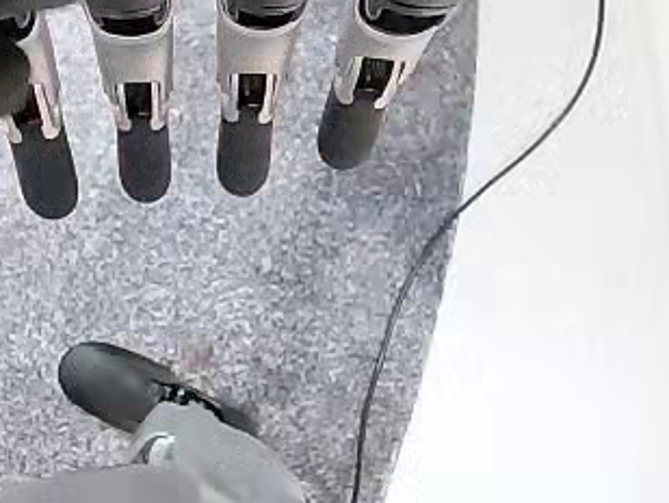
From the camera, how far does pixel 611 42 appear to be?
84.5 centimetres

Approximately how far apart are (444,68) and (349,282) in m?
0.25

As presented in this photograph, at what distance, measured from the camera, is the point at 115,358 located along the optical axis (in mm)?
604

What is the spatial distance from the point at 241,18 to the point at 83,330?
0.54m

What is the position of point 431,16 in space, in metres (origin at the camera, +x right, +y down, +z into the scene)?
(0.017, -0.044, 0.145)

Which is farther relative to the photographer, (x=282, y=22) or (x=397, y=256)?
(x=397, y=256)

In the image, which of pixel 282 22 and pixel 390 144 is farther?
pixel 390 144

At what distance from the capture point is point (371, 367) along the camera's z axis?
2.235 feet

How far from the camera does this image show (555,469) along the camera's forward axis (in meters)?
0.70

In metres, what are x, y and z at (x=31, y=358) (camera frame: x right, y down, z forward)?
(-0.284, 0.100, 0.605)

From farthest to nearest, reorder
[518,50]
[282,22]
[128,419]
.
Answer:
[518,50], [128,419], [282,22]

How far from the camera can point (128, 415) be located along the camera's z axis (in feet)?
1.92

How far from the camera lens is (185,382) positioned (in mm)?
609

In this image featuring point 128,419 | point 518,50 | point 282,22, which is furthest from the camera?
point 518,50

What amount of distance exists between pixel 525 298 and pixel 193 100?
38.6cm

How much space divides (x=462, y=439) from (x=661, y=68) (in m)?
0.46

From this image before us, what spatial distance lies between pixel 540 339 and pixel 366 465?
0.21 meters

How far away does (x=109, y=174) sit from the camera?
26.36 inches

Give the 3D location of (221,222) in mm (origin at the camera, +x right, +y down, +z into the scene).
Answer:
(-110, -29, 683)

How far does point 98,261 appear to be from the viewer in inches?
25.38

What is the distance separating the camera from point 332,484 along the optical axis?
647 mm

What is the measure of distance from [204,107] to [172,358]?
26.0 cm

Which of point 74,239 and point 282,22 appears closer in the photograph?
point 282,22
